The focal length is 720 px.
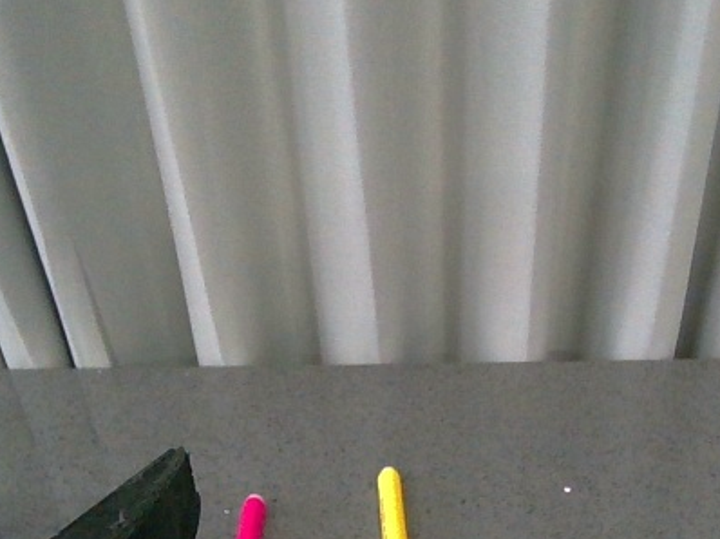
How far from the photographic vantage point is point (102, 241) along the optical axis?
65.4 centimetres

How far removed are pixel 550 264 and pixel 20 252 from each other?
45.6 centimetres

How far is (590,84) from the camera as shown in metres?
0.588

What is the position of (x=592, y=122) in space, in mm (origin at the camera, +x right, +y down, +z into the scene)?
(197, -125, 603)

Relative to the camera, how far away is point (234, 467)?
54.3 centimetres

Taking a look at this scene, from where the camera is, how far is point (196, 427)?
1.943 feet

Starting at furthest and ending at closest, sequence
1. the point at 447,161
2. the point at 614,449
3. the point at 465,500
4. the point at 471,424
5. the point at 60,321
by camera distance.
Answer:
the point at 60,321, the point at 447,161, the point at 471,424, the point at 614,449, the point at 465,500

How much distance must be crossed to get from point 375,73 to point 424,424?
0.907 feet

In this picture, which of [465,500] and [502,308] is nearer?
[465,500]

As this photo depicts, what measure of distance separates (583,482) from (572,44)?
1.077ft

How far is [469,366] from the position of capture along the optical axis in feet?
2.127

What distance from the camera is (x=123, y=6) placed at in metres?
0.575

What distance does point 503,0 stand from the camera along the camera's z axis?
0.530 meters

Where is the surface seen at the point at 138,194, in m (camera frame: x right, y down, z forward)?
(-0.195, -0.065, 0.660)

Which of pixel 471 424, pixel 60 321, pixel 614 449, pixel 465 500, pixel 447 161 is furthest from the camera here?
pixel 60 321

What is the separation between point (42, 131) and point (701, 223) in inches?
21.85

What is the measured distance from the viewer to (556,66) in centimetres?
52.1

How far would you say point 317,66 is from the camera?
1.823 ft

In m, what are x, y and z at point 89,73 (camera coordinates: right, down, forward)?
(-0.214, -0.155, 0.601)

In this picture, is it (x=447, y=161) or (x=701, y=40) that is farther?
(x=447, y=161)

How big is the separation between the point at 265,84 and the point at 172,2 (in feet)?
0.340

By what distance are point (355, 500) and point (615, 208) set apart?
1.098ft

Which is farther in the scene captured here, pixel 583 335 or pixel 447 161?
pixel 583 335
